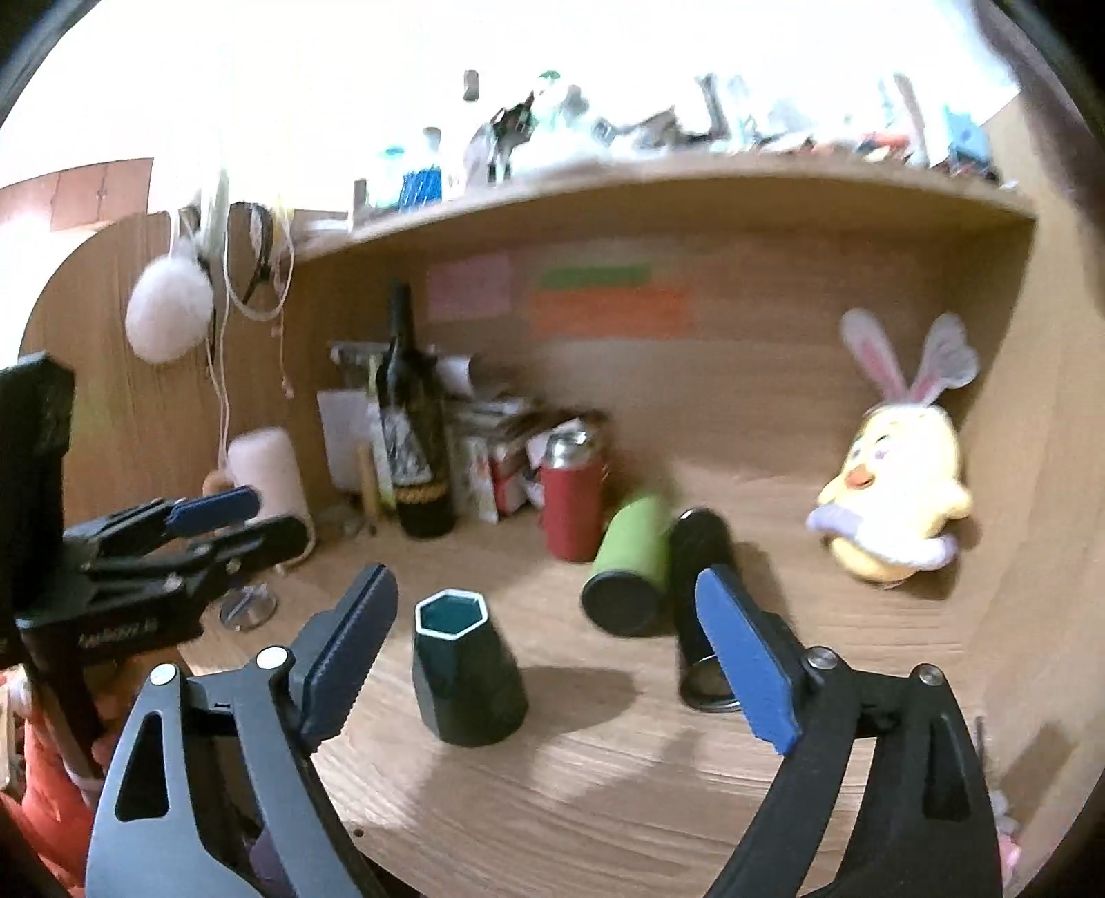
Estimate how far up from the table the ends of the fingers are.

The drop is 17.0 cm.

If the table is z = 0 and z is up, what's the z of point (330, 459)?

It's 7.6 cm up.

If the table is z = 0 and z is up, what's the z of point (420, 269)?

Its height is 33.4 cm.

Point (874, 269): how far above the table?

It's 31.2 cm up.

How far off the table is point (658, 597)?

It's 4.4 cm up.

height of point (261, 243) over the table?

Its height is 38.2 cm.

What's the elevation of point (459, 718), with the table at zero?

Its height is 3.1 cm.

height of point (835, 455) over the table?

Its height is 9.0 cm.

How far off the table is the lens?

The camera is at 24.7 cm.

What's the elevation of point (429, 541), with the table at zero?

It's 0.0 cm up.

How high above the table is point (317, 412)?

Its height is 14.8 cm.

